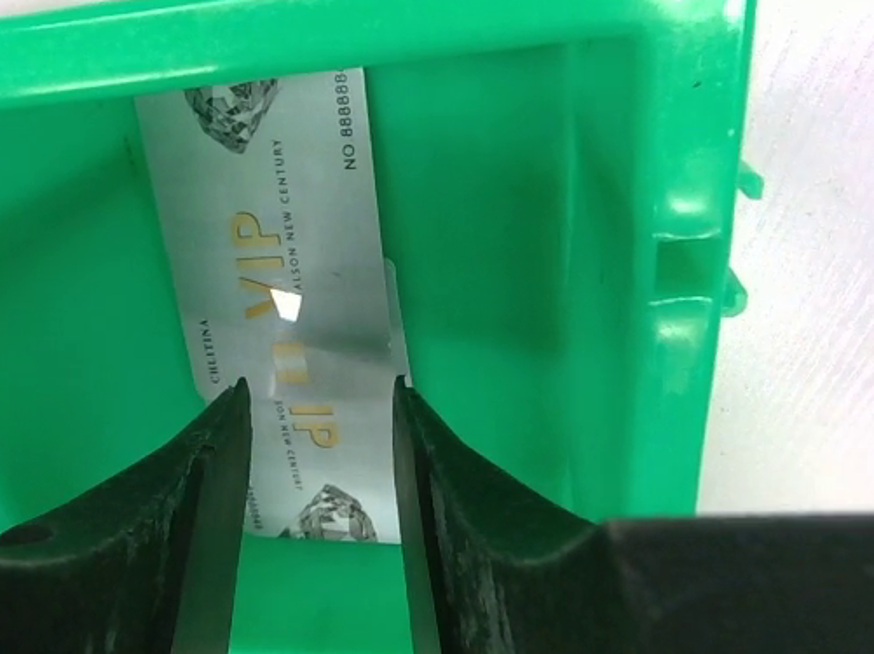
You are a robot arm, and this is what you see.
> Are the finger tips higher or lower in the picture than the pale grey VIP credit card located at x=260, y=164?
The finger tips are lower in the picture.
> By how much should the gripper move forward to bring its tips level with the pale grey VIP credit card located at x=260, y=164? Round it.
Roughly 5 centimeters ahead of the tips.
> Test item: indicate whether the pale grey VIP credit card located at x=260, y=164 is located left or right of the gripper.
The answer is left.
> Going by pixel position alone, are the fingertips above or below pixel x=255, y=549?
The fingertips appear above pixel x=255, y=549 in the photo.
